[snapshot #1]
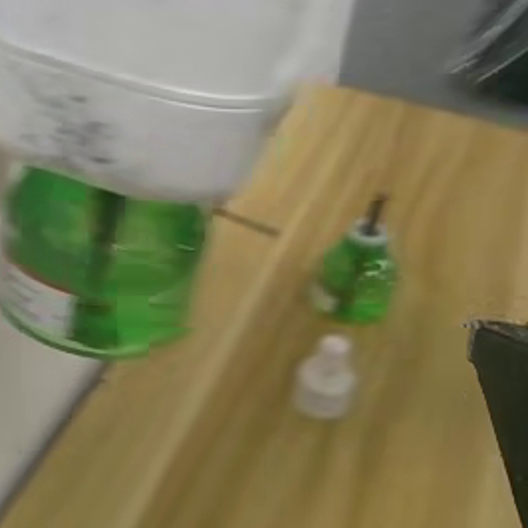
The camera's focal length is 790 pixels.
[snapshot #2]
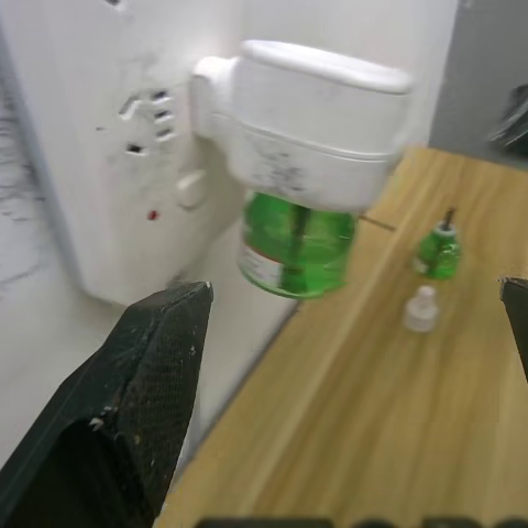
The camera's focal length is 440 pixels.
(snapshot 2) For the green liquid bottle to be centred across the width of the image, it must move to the left.
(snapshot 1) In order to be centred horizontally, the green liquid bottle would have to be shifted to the left.
